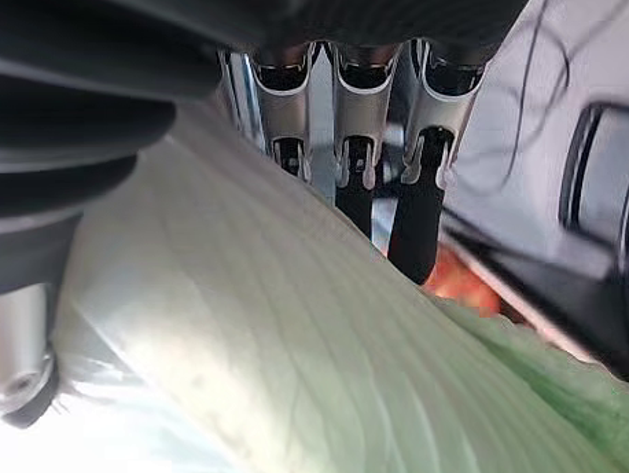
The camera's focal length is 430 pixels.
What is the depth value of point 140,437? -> Looking through the camera, point 140,437 is about 80 millimeters away.
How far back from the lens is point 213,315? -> From the viewpoint of this photo, point 213,315 is 80 millimeters away.
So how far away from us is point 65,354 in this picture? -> The distance between the lens and point 65,354 is 80 millimeters.
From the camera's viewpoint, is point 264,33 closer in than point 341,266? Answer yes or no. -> Yes
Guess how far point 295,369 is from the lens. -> The distance between the lens and point 295,369 is 84 millimeters.
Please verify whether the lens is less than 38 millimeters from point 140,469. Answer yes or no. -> No
